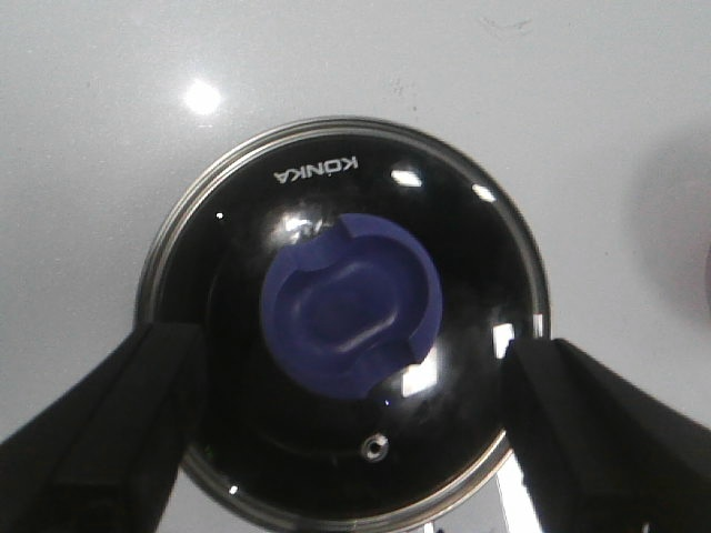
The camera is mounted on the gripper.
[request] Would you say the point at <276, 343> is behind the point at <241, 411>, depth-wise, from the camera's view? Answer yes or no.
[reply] no
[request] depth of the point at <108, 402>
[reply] about 3.5 in
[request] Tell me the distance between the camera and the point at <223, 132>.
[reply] about 13.0 in
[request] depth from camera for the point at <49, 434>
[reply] about 3.2 in
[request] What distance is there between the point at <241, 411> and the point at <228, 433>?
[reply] about 0.4 in
